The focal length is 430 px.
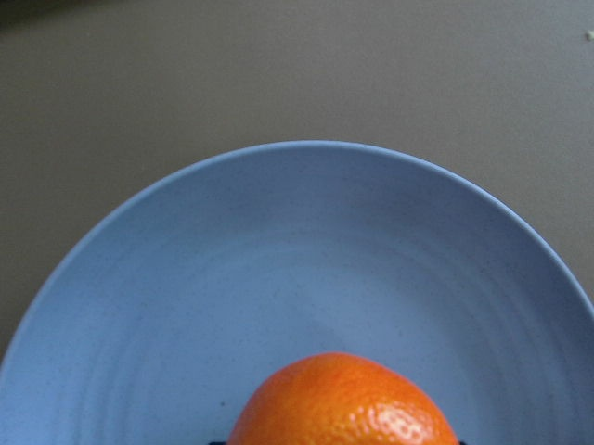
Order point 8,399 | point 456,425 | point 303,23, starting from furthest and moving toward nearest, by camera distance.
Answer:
point 303,23 → point 456,425 → point 8,399

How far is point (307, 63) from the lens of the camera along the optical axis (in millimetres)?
198

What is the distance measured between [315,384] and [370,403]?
0.016 metres

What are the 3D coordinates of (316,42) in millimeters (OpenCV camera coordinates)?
(9, -84, 200)

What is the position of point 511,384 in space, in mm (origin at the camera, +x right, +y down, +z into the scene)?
(89, 68, 179)

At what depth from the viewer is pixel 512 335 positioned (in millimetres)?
179

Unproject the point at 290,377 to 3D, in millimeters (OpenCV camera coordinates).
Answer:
(-2, 47, 128)

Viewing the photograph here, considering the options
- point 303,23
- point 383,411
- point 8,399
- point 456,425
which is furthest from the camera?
point 303,23

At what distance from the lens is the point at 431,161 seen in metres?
0.194

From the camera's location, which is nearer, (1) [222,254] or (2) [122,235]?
(2) [122,235]

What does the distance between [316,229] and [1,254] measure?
0.441 feet

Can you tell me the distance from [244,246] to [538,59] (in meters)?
0.164

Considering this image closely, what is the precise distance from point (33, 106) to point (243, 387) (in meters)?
0.154

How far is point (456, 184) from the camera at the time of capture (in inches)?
6.76

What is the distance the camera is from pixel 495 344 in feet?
0.593

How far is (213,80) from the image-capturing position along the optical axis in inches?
7.69

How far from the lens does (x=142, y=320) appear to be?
0.171m

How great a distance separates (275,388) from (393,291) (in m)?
0.077

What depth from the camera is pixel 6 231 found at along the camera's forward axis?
0.183 m

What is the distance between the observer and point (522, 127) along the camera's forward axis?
198mm

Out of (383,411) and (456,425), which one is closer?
(383,411)

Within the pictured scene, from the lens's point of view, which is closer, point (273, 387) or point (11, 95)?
point (273, 387)

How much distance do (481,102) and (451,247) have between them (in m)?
0.071
